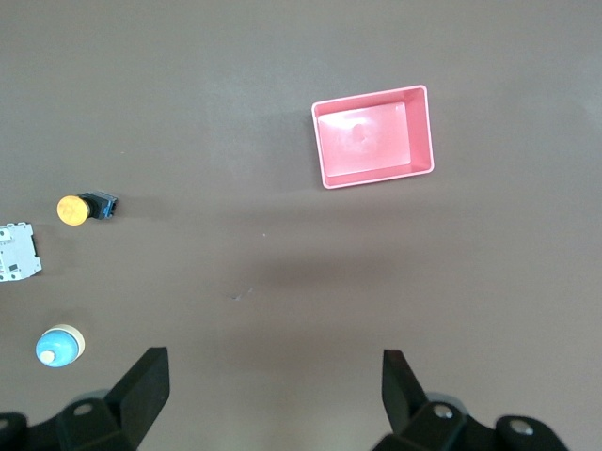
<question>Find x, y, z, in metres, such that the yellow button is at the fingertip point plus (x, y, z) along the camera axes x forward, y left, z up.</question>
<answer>(0.303, 0.288, 0.083)</answer>
